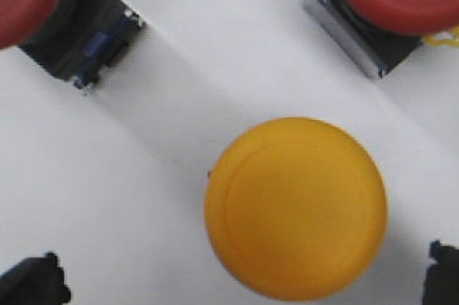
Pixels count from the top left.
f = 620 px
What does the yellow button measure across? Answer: 3.8 cm
